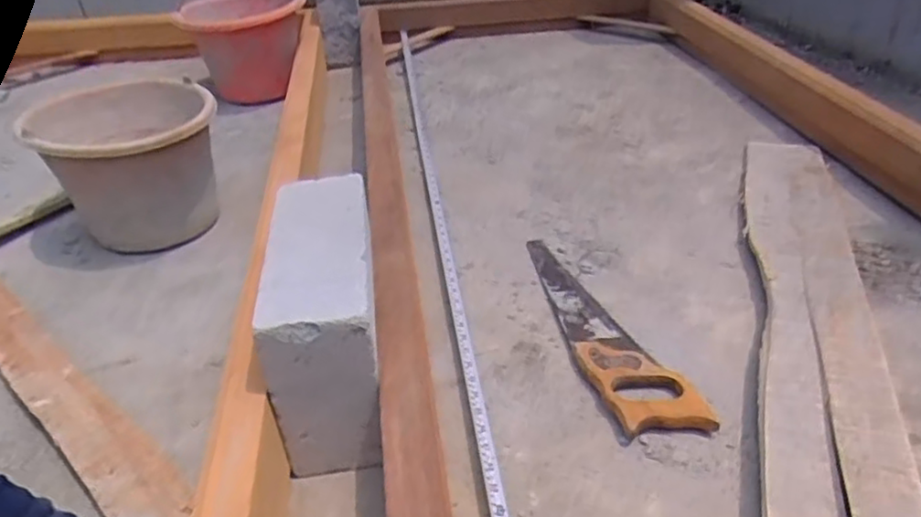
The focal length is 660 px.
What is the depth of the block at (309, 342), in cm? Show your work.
Edge pixels: (303, 179), (320, 475)
Actual size ≈ 32.3 cm
Size in the image = √((320 - 303)² + (475 - 179)²) = 296 px
Depth = focal length × actual size / size in the image = 660 × 32.3 / 296 = 72.0 cm
